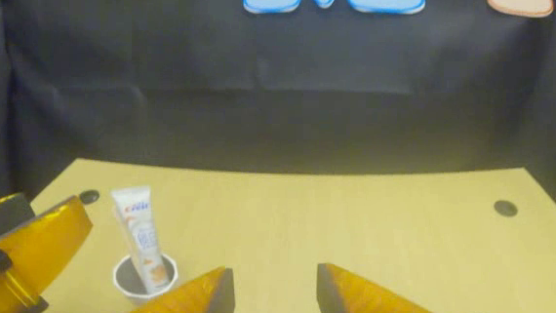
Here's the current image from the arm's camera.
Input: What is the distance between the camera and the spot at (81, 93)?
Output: about 84.6 centimeters
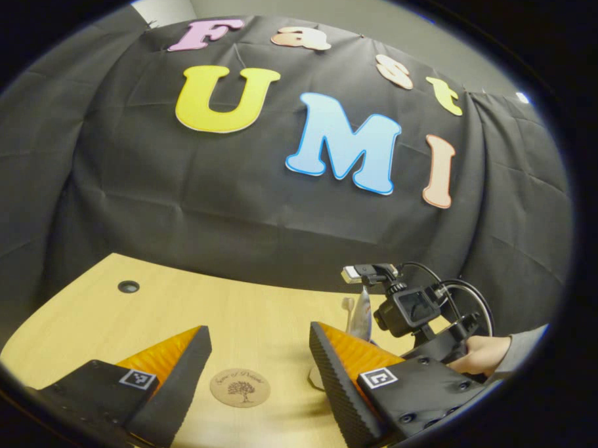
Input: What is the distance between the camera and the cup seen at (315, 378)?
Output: about 28.9 centimeters
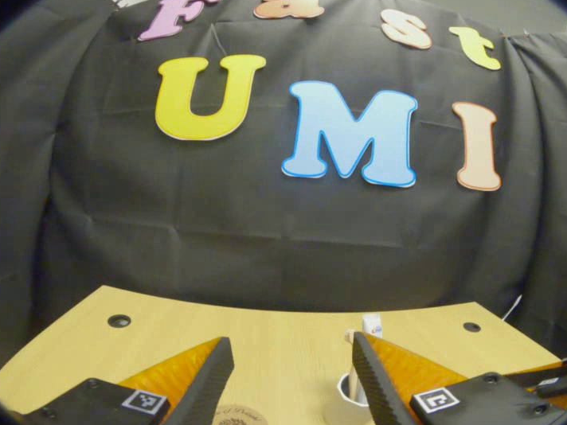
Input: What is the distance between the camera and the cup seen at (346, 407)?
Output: about 24.4 centimeters
